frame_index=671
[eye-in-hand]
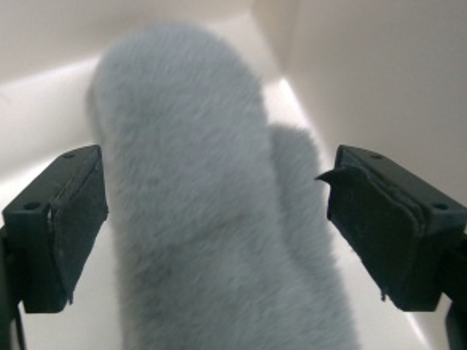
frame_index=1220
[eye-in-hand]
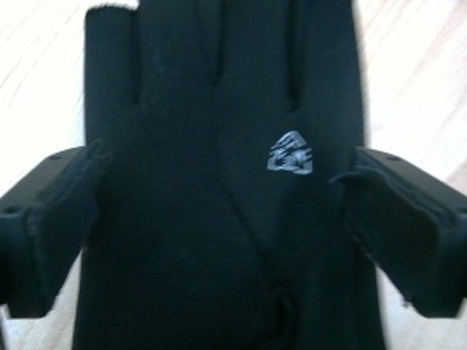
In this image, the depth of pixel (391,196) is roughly 86 mm.
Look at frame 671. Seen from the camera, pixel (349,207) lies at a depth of 104 mm.
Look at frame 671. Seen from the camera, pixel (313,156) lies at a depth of 225 mm.
